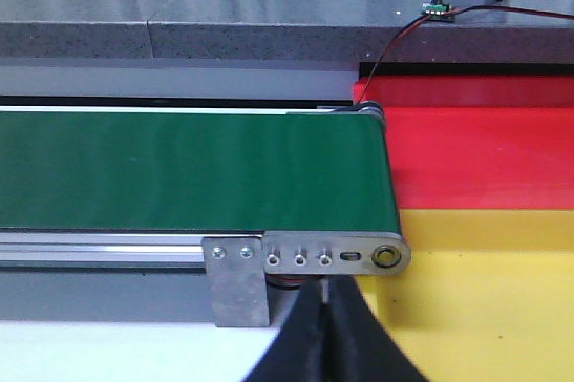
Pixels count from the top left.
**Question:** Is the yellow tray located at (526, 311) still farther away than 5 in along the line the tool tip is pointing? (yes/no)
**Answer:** Yes

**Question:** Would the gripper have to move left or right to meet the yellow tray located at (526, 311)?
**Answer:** Right

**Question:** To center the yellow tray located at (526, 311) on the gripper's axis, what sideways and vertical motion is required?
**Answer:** Right by 4.8 in, down by 4.8 in

